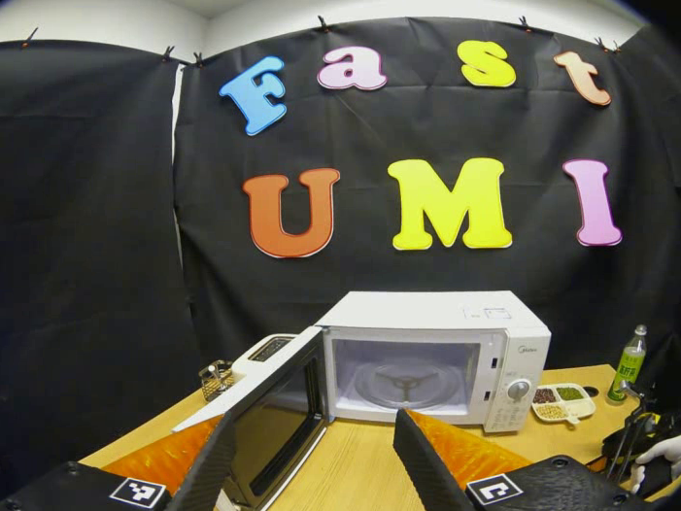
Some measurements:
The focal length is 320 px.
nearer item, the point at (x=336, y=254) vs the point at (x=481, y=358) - The point at (x=481, y=358).
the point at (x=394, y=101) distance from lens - 81.3 cm.
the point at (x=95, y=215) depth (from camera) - 69.1 cm.
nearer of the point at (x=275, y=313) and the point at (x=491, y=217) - The point at (x=491, y=217).
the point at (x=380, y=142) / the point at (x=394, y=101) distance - 16.2 cm.
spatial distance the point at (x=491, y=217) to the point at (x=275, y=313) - 69.8 cm.
